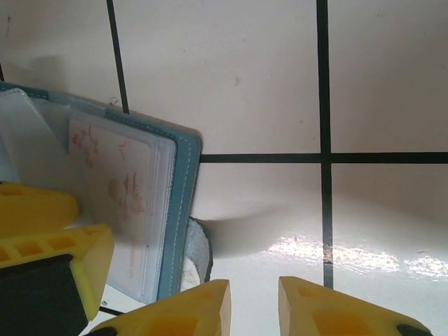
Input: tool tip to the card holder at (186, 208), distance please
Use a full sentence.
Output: Distance from the claw tips to the card holder at (186, 208) is estimated at 69 mm.
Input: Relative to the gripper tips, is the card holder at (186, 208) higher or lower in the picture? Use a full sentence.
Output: In the picture, the card holder at (186, 208) appears higher than the gripper tips.
